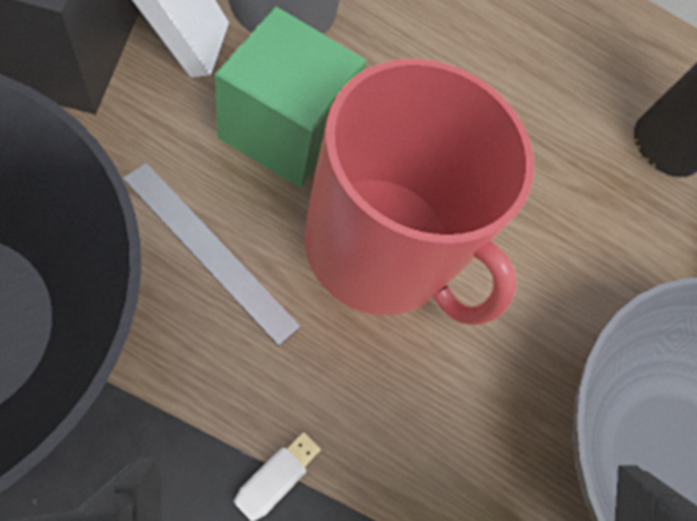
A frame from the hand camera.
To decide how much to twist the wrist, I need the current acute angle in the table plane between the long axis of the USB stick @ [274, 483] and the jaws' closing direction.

47°.

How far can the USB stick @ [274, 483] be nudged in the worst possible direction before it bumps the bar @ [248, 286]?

2 inches.

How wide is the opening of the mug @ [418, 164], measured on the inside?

3 inches.

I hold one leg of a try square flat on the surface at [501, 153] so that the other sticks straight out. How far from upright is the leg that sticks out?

90°.

